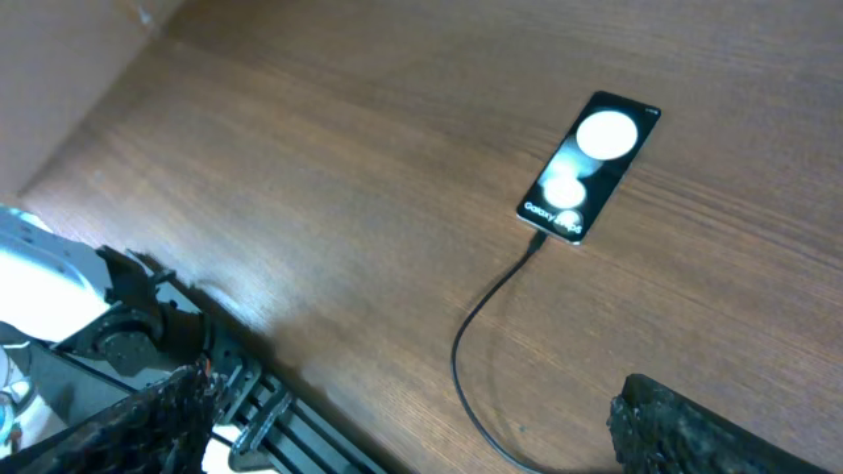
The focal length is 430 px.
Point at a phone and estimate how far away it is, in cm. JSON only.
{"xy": [577, 179], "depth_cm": 42.1}
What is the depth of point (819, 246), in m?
0.337
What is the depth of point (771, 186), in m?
0.366
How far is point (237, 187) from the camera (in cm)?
57.3
